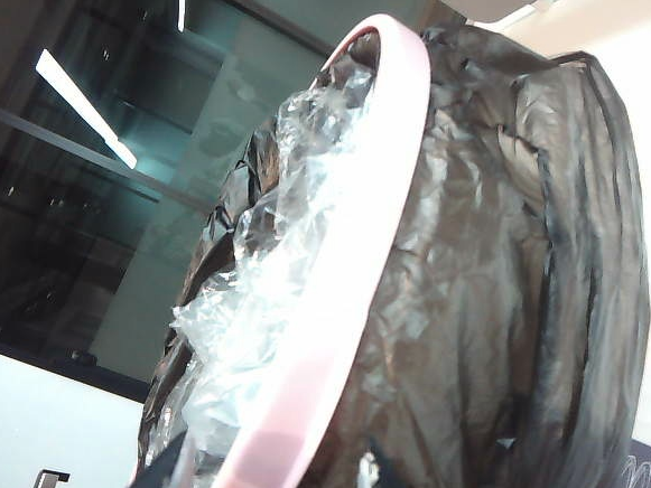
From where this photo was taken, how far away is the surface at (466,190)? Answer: 5 in
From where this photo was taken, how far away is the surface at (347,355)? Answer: 4 in
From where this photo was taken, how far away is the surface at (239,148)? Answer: 112 in
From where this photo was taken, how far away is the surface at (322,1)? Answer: 113 in
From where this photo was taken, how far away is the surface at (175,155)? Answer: 110 in
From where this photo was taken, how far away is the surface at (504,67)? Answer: 7 in
